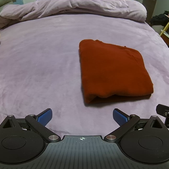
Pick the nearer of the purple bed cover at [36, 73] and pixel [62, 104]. pixel [62, 104]
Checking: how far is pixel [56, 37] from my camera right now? It's about 45.2 centimetres away.
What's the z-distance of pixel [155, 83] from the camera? 30.2 centimetres, roughly.
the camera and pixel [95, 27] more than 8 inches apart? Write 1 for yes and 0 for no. 1
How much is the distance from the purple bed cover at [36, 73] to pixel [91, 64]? ~19.7 centimetres
